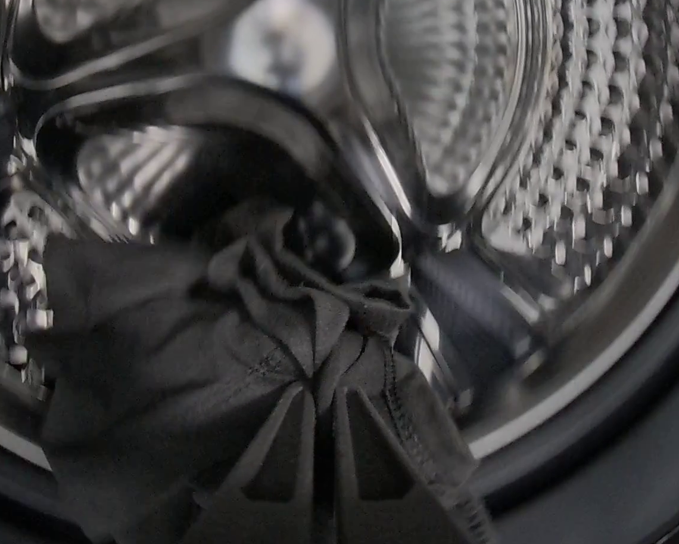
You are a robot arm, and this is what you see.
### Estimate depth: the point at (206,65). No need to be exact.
17 cm.

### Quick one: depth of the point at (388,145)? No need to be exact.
26 cm.

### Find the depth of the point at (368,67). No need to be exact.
21 cm.

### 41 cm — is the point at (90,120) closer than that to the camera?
Yes.

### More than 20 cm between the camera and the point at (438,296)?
Yes.

